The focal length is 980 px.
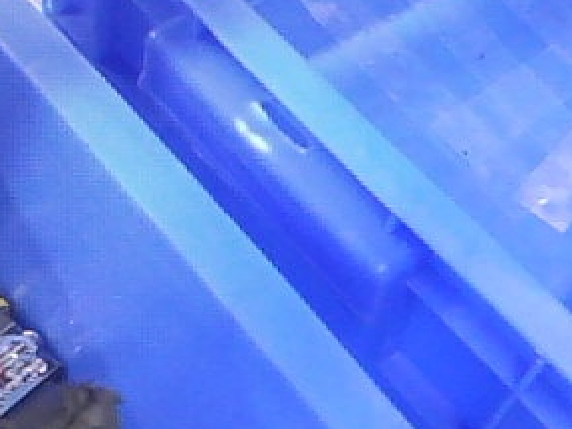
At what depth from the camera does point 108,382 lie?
326 mm

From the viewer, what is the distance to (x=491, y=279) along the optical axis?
238mm

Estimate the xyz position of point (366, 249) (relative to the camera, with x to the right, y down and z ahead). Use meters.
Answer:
(0.021, 0.009, 0.258)

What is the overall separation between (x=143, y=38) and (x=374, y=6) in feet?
0.712

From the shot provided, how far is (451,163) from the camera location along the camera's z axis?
0.460m

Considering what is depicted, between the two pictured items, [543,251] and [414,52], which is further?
[414,52]

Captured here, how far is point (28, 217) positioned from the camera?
303 millimetres

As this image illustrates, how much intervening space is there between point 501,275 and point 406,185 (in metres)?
0.034

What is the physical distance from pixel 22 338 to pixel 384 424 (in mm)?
175

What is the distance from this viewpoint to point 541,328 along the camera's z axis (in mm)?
231

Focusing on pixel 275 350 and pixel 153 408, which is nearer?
pixel 275 350

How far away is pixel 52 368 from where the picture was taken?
1.133 feet

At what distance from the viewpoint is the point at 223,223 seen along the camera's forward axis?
23.4 centimetres

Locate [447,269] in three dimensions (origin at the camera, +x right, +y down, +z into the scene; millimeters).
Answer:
(40, 14, 240)

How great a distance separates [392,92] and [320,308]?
208 mm

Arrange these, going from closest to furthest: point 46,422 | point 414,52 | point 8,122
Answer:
point 46,422 < point 8,122 < point 414,52

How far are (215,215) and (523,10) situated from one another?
341mm

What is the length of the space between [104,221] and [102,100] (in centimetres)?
3.1

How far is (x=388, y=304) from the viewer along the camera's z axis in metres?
0.265

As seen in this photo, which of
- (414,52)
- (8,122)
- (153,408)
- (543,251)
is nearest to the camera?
(8,122)

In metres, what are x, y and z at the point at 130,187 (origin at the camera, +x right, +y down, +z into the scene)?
(-0.037, -0.006, 0.235)

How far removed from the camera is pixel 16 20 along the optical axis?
0.257m

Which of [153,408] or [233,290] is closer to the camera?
[233,290]
